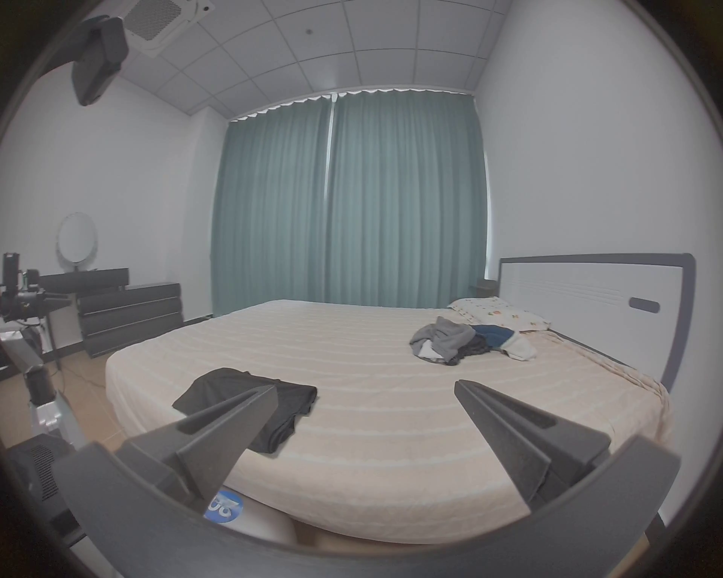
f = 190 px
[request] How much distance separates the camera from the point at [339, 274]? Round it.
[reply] ~200 cm
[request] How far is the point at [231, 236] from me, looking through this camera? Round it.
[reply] ~214 cm
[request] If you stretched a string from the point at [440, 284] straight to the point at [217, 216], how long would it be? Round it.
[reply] ~287 cm
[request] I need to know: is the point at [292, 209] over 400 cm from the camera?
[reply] nope
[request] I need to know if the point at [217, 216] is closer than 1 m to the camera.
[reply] nope
